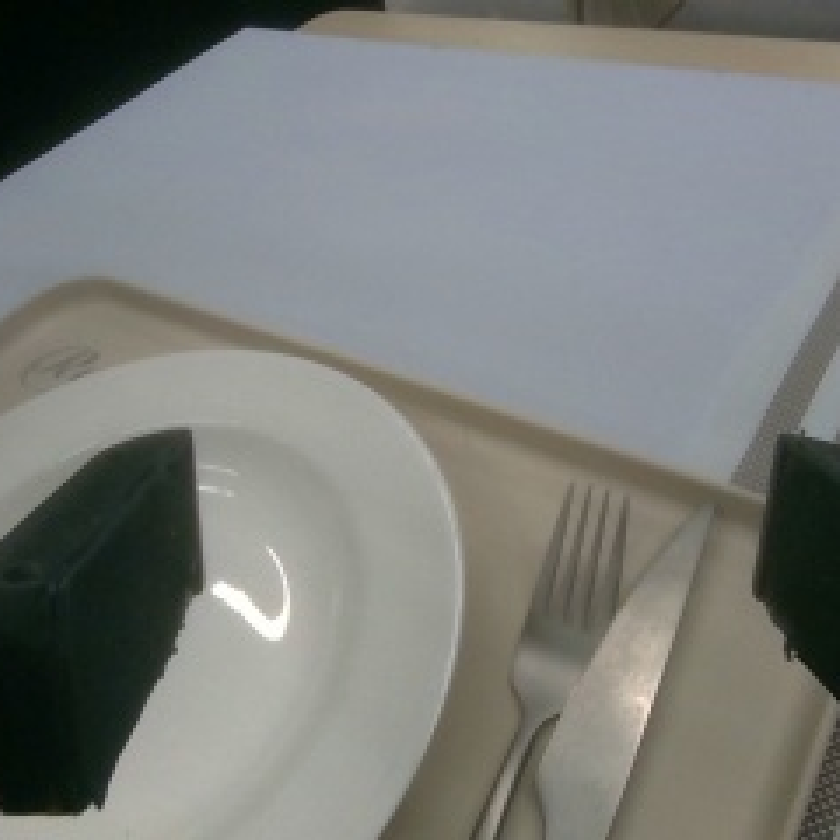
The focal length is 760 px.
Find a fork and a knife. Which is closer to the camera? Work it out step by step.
Fork: at (572, 610), depth ≈ 22.1 cm
Knife: at (586, 761), depth ≈ 19.0 cm
Compare the depths: 19.0 < 22.1
Answer: knife
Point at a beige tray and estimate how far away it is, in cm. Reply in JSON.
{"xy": [740, 719], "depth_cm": 19.2}
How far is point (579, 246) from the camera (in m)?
0.340
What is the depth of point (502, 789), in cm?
19.2
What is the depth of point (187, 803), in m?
0.205
